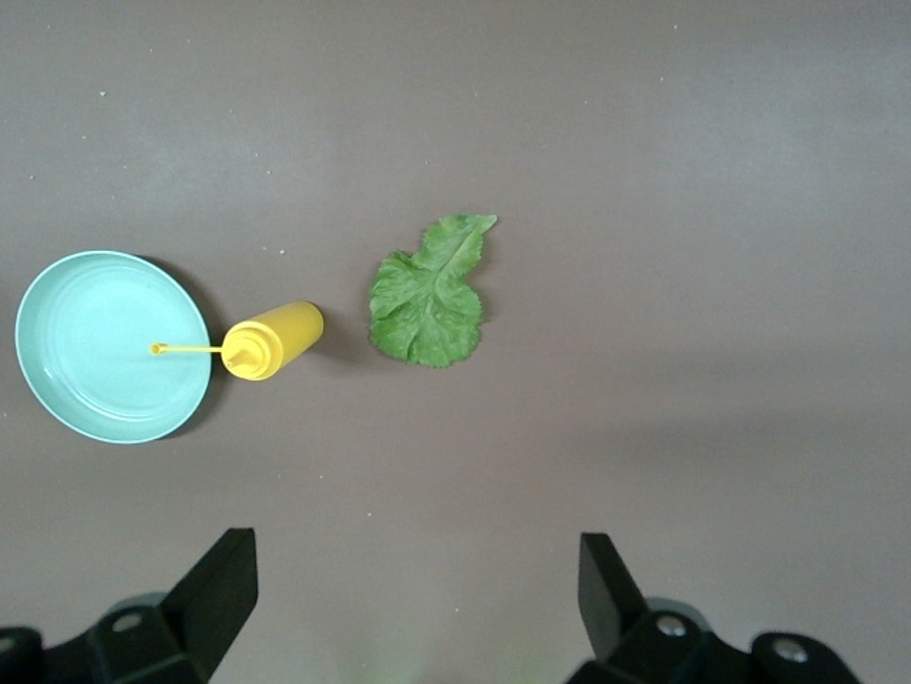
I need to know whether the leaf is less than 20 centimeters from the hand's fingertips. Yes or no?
no
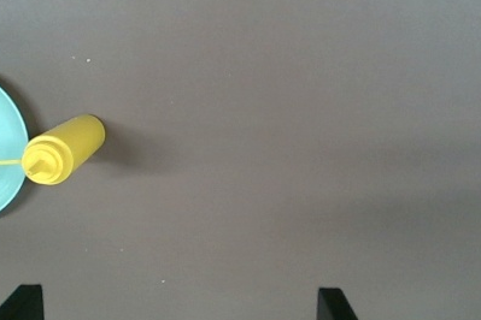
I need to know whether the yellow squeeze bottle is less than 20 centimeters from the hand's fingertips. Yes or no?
no
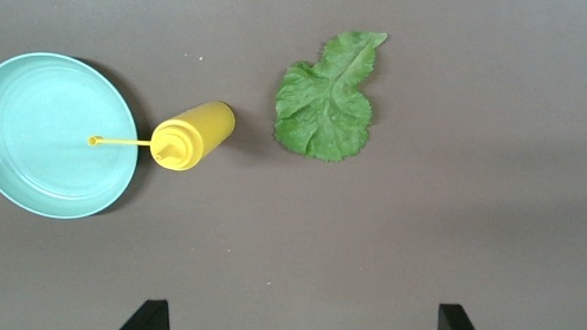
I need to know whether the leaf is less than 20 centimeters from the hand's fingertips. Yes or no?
no
